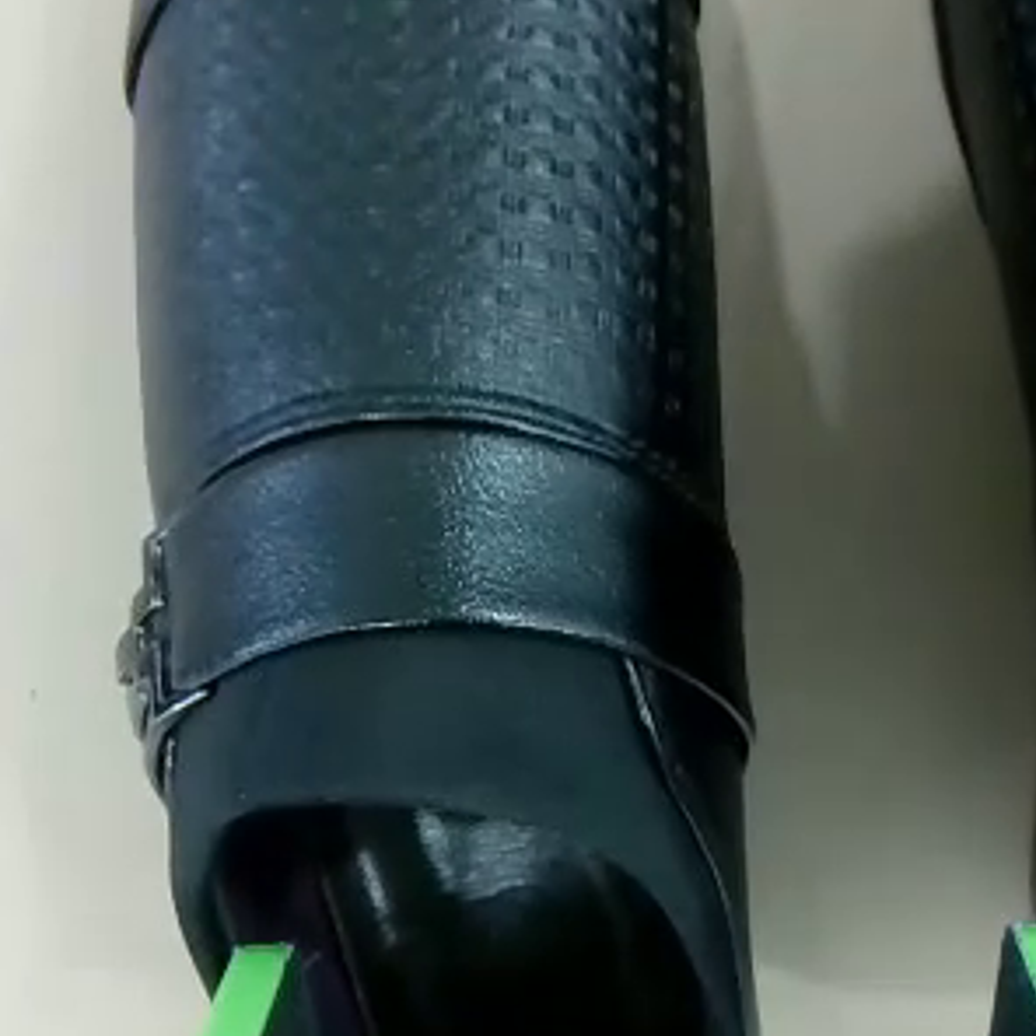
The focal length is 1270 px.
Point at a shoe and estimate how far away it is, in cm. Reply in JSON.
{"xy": [439, 663], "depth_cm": 12.6}
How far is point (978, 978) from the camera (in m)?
0.240
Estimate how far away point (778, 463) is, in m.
0.207
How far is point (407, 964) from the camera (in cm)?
16.6
